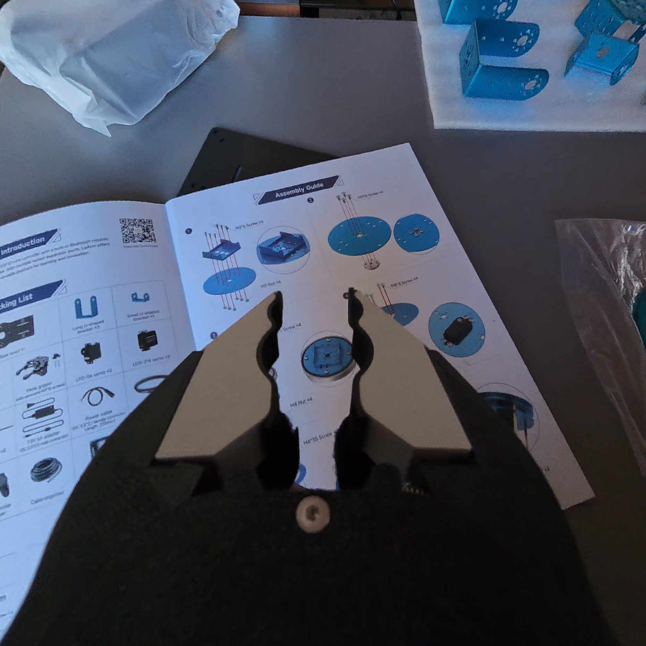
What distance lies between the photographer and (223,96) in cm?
25.1

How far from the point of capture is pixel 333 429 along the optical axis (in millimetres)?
179

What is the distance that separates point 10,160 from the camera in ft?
0.738

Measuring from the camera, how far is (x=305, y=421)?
7.05 inches

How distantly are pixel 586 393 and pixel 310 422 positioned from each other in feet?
0.610

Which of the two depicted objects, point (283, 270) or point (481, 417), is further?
point (283, 270)

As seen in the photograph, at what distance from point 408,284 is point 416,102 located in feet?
0.597

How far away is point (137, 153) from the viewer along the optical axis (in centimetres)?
23.1

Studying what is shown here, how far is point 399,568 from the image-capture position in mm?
44

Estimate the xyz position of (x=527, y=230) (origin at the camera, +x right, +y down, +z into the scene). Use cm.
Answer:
(16.2, -7.4, 22.3)

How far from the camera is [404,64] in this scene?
268 millimetres

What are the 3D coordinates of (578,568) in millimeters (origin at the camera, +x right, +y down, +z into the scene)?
(43, 41, 48)

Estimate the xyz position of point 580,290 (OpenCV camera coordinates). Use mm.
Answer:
(192, -25, 211)

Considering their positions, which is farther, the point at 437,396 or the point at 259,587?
the point at 437,396

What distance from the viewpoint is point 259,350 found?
0.307ft

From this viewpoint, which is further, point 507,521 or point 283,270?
point 283,270

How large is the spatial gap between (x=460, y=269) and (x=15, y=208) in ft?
1.140

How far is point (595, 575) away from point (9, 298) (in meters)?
0.392

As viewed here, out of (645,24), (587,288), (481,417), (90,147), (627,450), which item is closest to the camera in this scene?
(481,417)

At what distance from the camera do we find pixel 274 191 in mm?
224

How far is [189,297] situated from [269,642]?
7.50 inches

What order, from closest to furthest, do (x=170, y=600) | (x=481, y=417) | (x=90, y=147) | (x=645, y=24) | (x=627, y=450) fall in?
(x=170, y=600) < (x=481, y=417) < (x=627, y=450) < (x=90, y=147) < (x=645, y=24)

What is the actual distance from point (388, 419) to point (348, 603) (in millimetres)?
37
